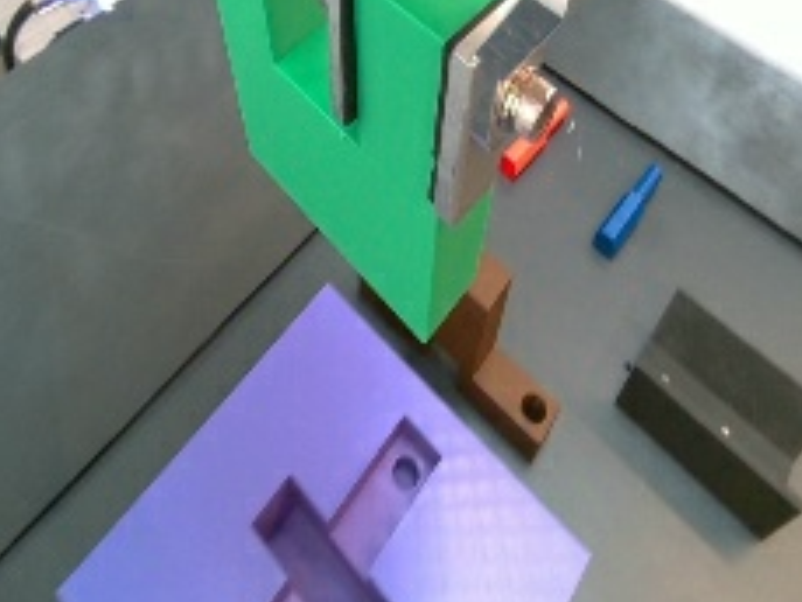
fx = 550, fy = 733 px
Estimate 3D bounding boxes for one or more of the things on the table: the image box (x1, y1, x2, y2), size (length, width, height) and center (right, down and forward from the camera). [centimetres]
- blue plastic peg: [592, 164, 662, 259], [10.1, 2.2, 2.0], [22.0, -7.7, 52.8] cm

